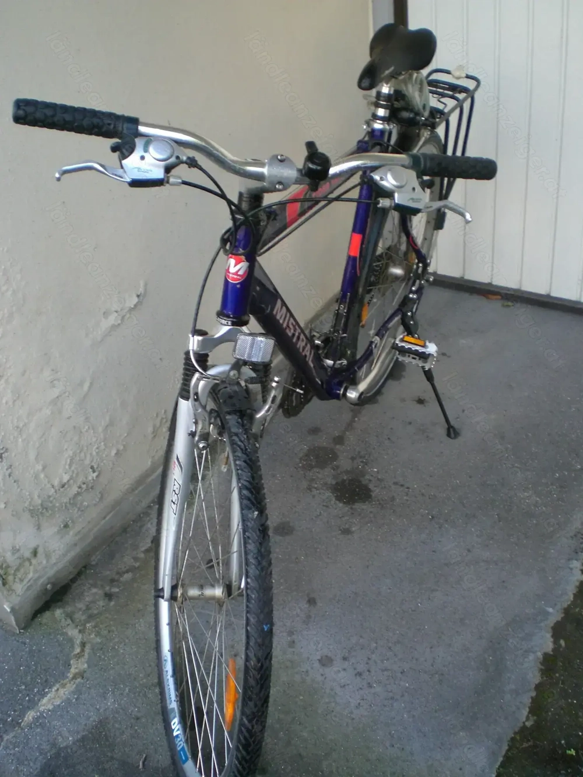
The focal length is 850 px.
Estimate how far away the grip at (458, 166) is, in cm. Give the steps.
Edge pixels: (411, 164), (497, 169)
True span ≈ 12.0 cm
Span in the image = sqrt((497 - 411)^2 + (169 - 164)^2) = 86 px
Distance from the camera = focal length * true span / span in the image = 850 * 12.0 / 86 = 118.6 cm
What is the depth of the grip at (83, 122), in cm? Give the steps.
Edge pixels: (12, 110), (138, 130)
True span ≈ 14.3 cm
Span in the image = sqrt((138 - 12)^2 + (130 - 110)^2) = 128 px
Distance from the camera = focal length * true span / span in the image = 850 * 14.3 / 128 = 95.0 cm
